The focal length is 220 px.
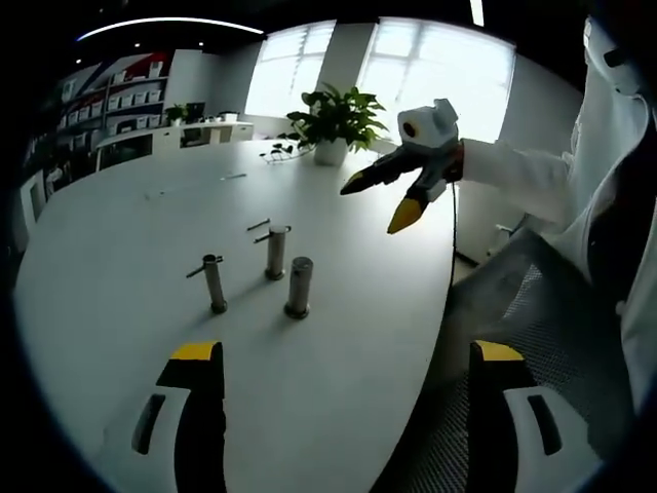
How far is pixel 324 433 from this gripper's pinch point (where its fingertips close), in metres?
0.084

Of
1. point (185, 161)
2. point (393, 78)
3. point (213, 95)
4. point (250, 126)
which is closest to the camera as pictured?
point (185, 161)

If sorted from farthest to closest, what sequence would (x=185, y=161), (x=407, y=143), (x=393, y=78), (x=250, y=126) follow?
(x=250, y=126) > (x=393, y=78) > (x=185, y=161) > (x=407, y=143)

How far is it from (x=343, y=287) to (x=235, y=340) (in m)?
0.147

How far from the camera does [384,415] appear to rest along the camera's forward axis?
0.144 meters

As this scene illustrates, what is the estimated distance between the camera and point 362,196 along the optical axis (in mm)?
608

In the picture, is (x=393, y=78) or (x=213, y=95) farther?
(x=213, y=95)

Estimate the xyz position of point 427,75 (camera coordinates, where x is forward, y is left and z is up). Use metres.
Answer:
(1.706, -0.966, 1.977)

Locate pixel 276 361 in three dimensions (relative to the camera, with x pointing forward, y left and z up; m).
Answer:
(0.168, 0.058, -0.097)

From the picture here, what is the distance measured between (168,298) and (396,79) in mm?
2817

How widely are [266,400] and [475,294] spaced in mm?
296

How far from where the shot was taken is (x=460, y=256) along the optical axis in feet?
7.419

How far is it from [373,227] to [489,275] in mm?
250

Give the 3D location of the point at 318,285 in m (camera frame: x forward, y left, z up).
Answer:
(0.265, 0.028, -0.042)

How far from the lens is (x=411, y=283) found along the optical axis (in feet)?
1.025

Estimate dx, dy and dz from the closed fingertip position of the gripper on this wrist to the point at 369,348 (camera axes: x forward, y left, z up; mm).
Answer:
(88, -24, -40)

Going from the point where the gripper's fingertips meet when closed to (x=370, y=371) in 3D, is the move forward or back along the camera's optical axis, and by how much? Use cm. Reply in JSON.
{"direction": "forward", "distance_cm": 6.6}

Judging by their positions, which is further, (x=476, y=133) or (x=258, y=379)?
(x=476, y=133)

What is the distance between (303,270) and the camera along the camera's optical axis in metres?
0.187

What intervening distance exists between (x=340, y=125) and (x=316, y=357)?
31.16 inches

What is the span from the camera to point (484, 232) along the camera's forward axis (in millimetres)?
2012

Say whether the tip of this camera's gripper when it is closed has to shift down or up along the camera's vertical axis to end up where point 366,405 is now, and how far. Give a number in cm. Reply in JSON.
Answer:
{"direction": "down", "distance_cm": 7.3}

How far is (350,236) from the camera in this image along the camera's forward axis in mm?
388

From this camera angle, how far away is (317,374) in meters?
0.168

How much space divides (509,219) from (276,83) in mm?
3973

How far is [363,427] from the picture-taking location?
132 mm

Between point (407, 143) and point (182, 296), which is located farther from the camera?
point (407, 143)
